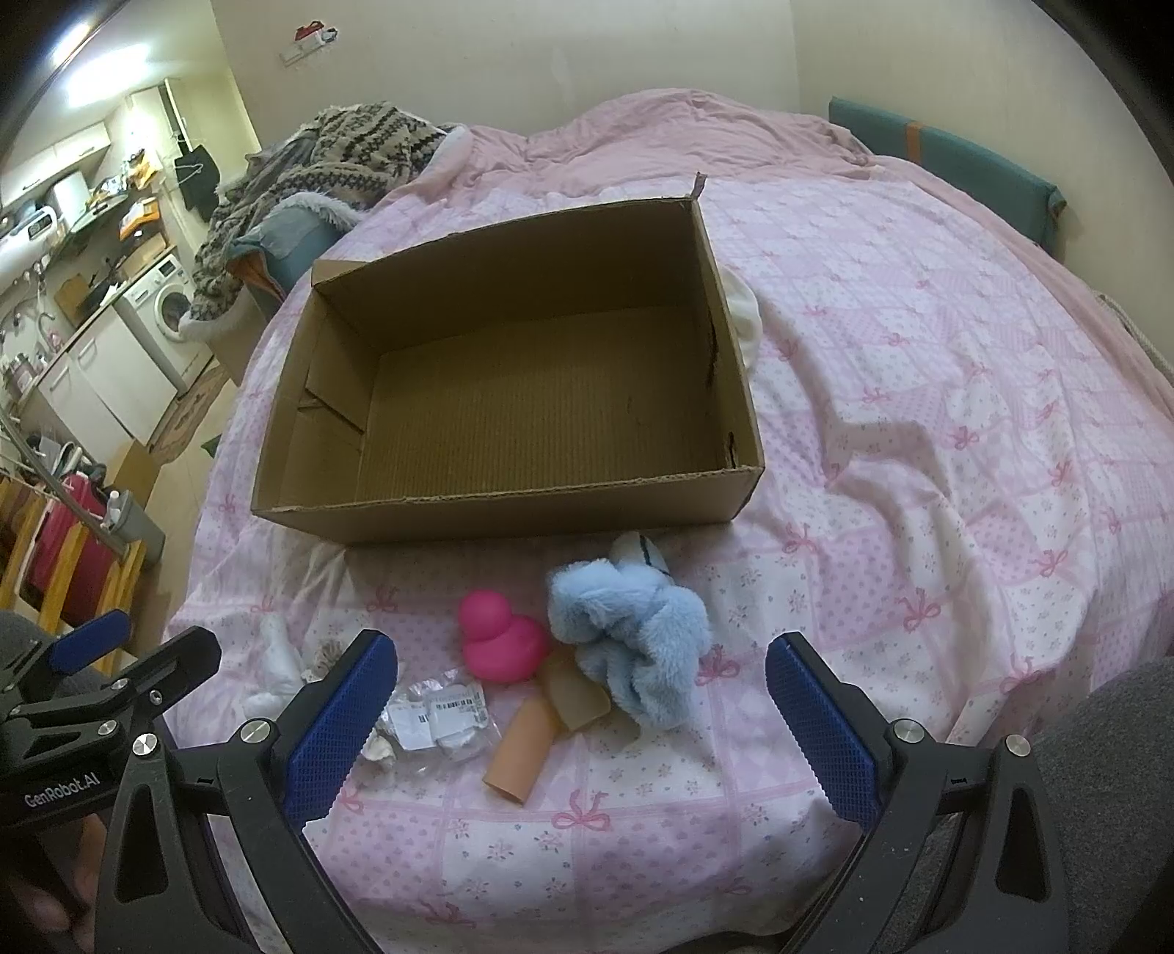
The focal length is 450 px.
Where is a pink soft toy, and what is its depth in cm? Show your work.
Location: (503, 647)
Endpoints: (457, 612), (535, 671)
Span in pixels = √((535 − 457)² + (671 − 612)²) = 98 px
Actual span ≈ 4.9 cm
Distance from the camera = focal length × actual span ÷ span in pixels = 450 × 4.9 ÷ 98 = 22.5 cm
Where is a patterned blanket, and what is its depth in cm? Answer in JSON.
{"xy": [352, 153], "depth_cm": 61.5}
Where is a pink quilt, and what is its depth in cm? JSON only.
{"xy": [963, 442], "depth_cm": 24.6}
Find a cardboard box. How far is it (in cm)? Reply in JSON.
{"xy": [544, 372], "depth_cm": 32.3}
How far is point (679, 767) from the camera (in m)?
0.17
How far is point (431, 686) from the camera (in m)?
0.23
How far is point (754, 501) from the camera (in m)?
0.26
